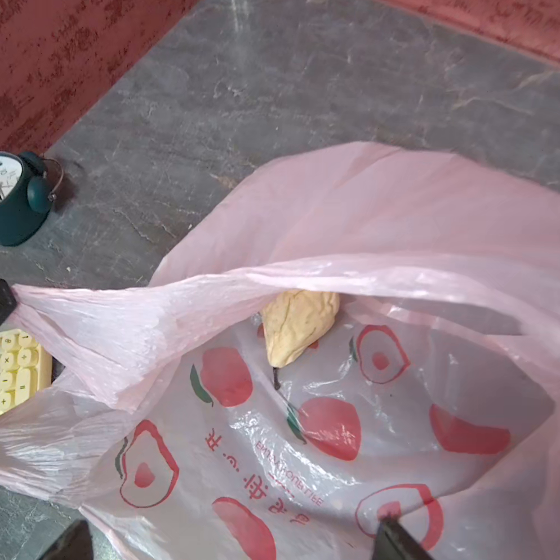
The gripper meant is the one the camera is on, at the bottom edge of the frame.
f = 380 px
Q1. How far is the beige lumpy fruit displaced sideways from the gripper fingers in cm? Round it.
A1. Estimate: 6 cm to the right.

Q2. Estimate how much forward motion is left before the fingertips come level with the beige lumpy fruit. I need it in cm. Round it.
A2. Around 22 cm forward.

